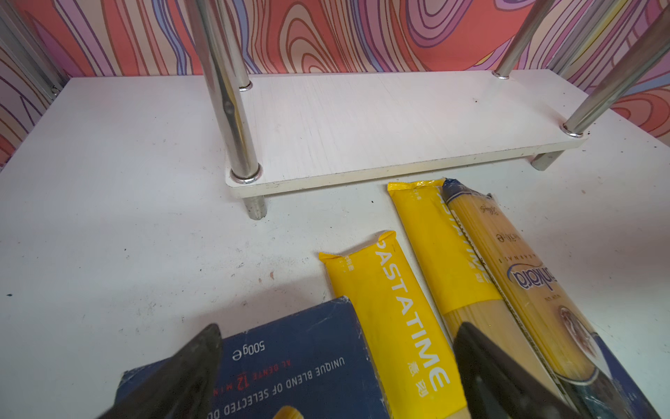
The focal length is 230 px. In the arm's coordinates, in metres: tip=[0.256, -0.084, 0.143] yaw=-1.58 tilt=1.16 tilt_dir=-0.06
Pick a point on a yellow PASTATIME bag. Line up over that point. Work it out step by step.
Yellow PASTATIME bag: pixel (371, 275)
Where the gripper would land: (323, 365)
Error right in the image ≈ 0.048 m
Error up in the image ≈ 0.074 m
Image right, in the arm's axes = (cos(yaw), sin(yaw)) = (cos(-1.58), sin(-1.58)) = (-0.009, -1.000)
Image up, in the arm's axes = (-sin(yaw), cos(yaw)) = (1.000, -0.009)
Move = error right · image right + error up · image up = 0.048 · (-0.009, -1.000) + 0.074 · (1.000, -0.009) = (0.074, -0.049) m
Target = tip + move = (0.256, -0.084) + (0.074, -0.049) = (0.330, -0.133) m
Distance to move = √(0.074² + (-0.049)²) = 0.089 m
Already lined up (within 0.02 m)? 0.089 ≥ 0.02, so no
